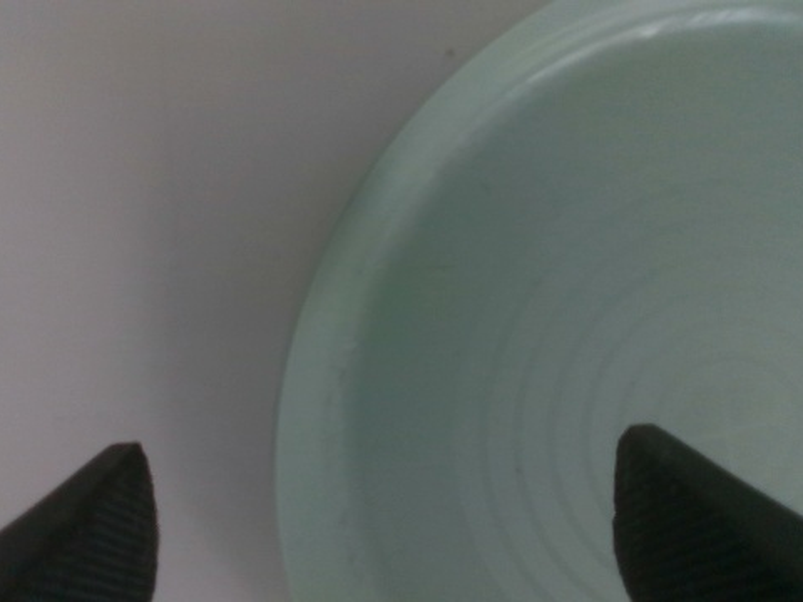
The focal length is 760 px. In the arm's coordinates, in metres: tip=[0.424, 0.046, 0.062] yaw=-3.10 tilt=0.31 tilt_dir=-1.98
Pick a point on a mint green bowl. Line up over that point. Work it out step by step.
Mint green bowl: pixel (611, 261)
Spot straight below the gripper: (359, 435)
Gap right in the picture ≈ 0.055 m
Gap up in the picture ≈ 0.035 m
Picture right, in the arm's axes = (cos(yaw), sin(yaw)) = (cos(-3.10), sin(-3.10)) = (-0.999, -0.042)
Picture up, in the arm's axes = (-sin(yaw), cos(yaw)) = (0.042, -0.999)
Move = gap right · picture right + gap up · picture up = 0.055 · (-0.999, -0.042) + 0.035 · (0.042, -0.999) = (-0.053, -0.037) m
New position = tip + move = (0.424, 0.046) + (-0.053, -0.037) = (0.371, 0.009) m
Distance to move = √((-0.053)² + (-0.037)²) = 0.065 m
Lined up to begin with (within 0.02 m)? 0.065 ≥ 0.02, so no
